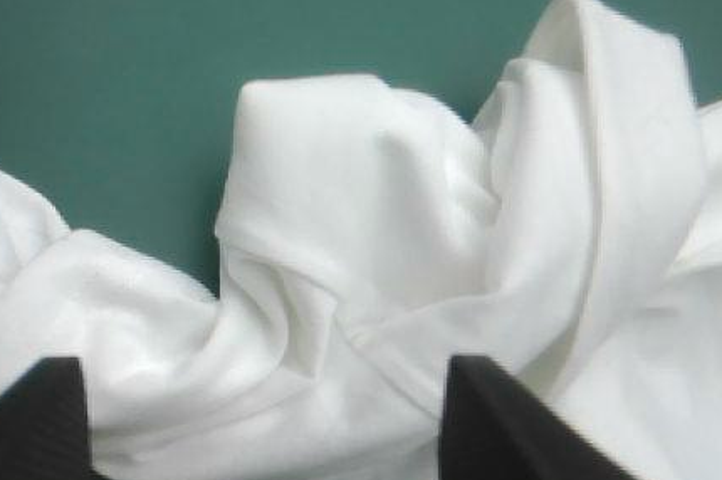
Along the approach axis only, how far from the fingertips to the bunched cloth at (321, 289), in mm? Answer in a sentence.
Only counting the approach direction, the bunched cloth at (321, 289) is forward of the fingertip plane by 71 mm.
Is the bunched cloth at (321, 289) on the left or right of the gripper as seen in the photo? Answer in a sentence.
To line up with the bunched cloth at (321, 289), the gripper must shift right.
